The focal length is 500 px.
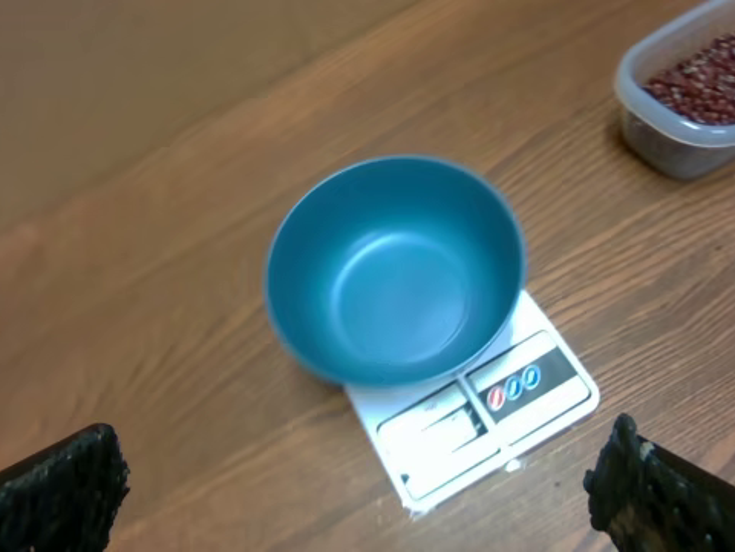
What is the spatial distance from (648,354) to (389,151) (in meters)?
0.29

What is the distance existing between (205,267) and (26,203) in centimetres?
24.5

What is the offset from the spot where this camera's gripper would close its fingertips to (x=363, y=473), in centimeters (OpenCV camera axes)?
(-0.2, 10.7, 26.1)

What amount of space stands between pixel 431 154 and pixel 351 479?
301mm

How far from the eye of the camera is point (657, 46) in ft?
1.31

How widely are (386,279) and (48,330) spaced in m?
0.34

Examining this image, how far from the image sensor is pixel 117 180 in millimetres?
557

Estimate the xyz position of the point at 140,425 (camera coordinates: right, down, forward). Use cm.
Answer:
(-18.8, 12.4, 41.0)

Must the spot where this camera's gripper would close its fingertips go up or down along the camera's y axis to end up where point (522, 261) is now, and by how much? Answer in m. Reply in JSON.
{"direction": "up", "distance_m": 0.043}

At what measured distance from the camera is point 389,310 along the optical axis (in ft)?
1.21

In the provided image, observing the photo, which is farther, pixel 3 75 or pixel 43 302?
pixel 43 302

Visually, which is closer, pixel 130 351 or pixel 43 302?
pixel 130 351

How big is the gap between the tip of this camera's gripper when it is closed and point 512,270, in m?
0.24

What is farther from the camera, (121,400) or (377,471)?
(121,400)

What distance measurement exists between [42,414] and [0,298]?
15.6 cm

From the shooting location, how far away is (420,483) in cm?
33.0

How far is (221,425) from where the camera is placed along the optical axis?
395 mm

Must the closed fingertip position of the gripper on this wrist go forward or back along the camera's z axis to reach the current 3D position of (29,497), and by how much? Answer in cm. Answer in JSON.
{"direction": "back", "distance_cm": 2.5}

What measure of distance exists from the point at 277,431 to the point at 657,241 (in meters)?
0.33

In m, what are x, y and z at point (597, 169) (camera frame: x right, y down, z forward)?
(0.202, -0.093, 0.434)

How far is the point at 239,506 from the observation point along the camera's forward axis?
363 mm

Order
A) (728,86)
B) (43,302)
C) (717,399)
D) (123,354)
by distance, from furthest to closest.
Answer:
(43,302) > (123,354) > (728,86) > (717,399)

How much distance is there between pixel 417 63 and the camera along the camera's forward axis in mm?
545

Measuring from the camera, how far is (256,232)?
0.48m

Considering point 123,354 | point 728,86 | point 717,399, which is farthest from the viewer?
point 123,354

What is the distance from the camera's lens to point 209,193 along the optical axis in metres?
0.52

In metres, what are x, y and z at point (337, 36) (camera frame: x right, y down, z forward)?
(-0.035, -0.279, 0.578)
